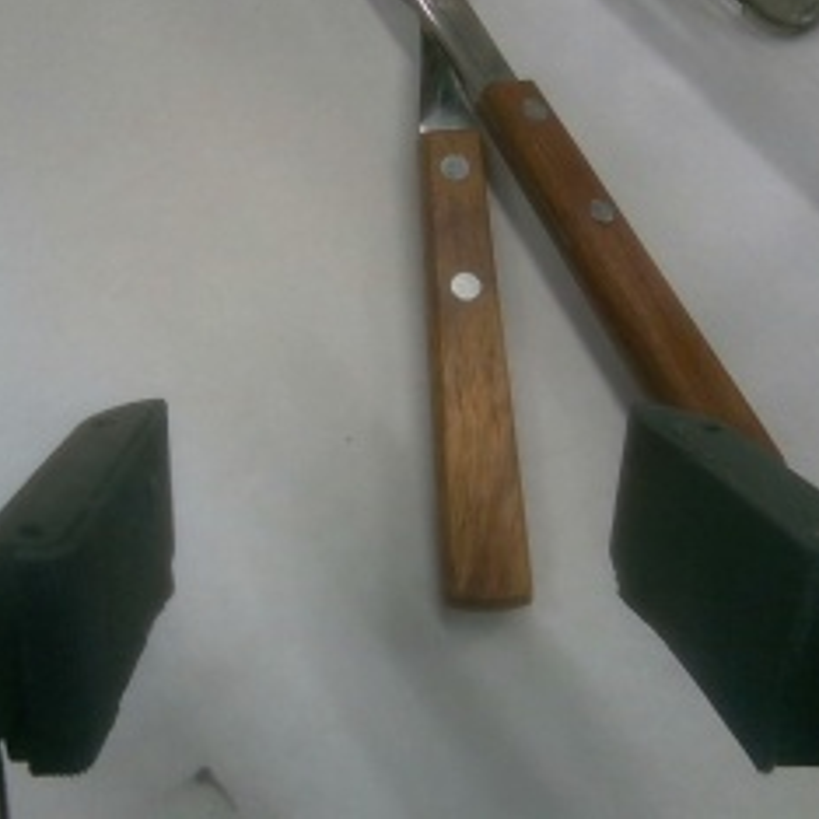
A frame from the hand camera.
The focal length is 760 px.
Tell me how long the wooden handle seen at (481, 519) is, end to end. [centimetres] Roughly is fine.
The longest measurement of the wooden handle seen at (481, 519) is around 10 cm.
